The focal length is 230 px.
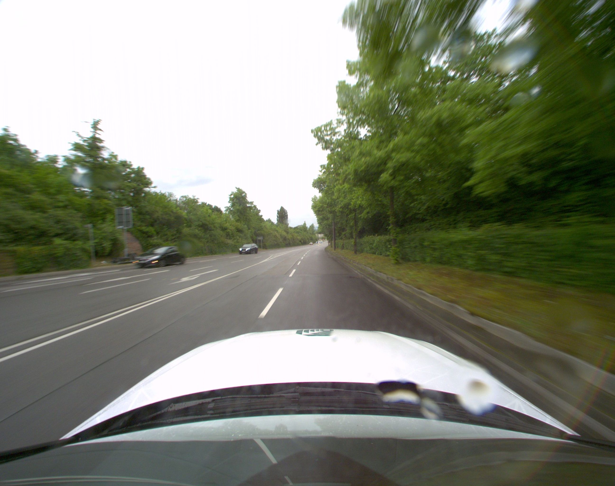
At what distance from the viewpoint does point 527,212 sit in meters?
8.52

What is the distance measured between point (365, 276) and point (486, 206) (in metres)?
7.65

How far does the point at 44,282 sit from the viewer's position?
407 inches

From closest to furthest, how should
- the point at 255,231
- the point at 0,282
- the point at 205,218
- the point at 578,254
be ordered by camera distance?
the point at 578,254 < the point at 0,282 < the point at 205,218 < the point at 255,231

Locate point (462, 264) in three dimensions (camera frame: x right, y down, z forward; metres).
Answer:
(4.35, 0.65, 6.66)

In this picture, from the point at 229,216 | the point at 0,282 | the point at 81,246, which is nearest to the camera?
the point at 0,282

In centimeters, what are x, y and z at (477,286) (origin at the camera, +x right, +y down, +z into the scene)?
(374, 99, 517)

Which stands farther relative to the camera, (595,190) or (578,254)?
(595,190)

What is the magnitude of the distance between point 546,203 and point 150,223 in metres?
29.3

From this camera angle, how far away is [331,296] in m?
6.59

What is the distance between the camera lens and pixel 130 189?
2131 centimetres

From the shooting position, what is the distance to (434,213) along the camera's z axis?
16.5 m

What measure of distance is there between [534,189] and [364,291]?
7674 millimetres

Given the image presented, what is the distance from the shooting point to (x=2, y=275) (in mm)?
10961

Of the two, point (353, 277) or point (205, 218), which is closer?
point (353, 277)

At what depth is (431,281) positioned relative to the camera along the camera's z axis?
6347mm

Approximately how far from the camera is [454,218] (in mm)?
12863

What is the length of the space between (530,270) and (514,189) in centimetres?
711

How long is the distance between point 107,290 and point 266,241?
164ft

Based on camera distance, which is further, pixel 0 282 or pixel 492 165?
pixel 0 282

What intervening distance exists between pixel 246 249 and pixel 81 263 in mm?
21393

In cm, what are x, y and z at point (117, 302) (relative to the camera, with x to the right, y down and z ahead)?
(-544, 169, 644)

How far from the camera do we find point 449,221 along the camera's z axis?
13394 millimetres
